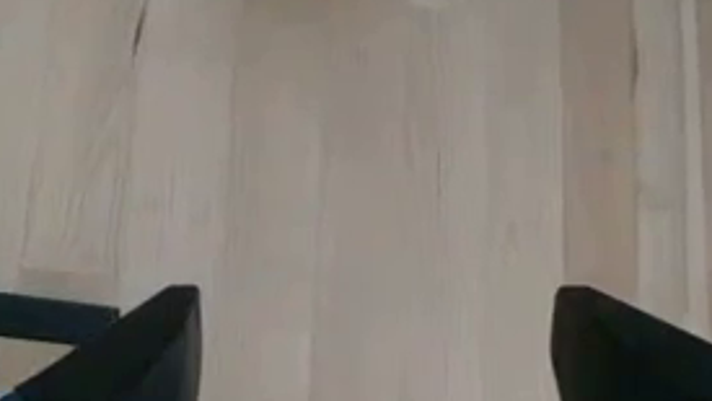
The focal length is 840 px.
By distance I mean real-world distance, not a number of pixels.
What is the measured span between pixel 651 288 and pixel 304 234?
0.669 ft

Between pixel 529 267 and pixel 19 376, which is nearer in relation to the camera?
pixel 19 376

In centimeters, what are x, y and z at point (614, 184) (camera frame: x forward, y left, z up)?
(49.3, -14.6, 0.9)

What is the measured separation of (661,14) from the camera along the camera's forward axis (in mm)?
527

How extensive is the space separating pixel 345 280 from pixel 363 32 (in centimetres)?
13.6

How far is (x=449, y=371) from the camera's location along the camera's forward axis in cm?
43.8

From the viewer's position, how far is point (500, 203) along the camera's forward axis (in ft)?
1.531

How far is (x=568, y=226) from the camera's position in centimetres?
47.8

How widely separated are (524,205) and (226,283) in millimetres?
172

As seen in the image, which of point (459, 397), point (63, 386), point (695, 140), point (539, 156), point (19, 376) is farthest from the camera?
point (695, 140)

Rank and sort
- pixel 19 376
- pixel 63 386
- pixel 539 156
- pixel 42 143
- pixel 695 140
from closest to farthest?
pixel 63 386 < pixel 19 376 < pixel 42 143 < pixel 539 156 < pixel 695 140

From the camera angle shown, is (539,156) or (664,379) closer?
(664,379)

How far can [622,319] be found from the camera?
9.7 cm

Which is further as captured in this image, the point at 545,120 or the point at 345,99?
the point at 545,120

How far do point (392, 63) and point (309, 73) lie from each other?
0.157 feet

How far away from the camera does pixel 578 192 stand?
48.4cm

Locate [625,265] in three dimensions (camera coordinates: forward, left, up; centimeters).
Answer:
(48.5, -14.9, -3.6)

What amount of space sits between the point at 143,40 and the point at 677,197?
0.316 meters

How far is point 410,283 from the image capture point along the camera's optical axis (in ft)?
1.442

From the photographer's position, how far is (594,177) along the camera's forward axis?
489mm

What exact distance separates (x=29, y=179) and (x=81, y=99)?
0.154ft

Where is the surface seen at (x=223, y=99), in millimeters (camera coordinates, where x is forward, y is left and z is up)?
(424, 68, 51)

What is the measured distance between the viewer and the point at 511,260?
0.462 m
